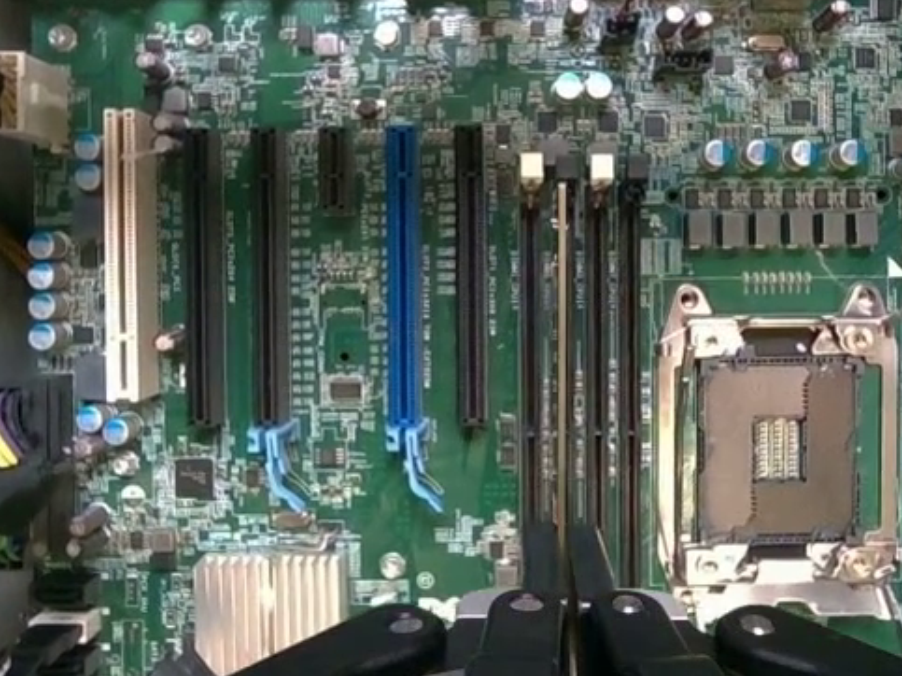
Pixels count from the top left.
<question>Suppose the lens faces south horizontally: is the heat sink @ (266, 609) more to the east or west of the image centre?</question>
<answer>east</answer>
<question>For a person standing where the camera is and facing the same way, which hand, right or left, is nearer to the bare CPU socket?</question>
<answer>right</answer>
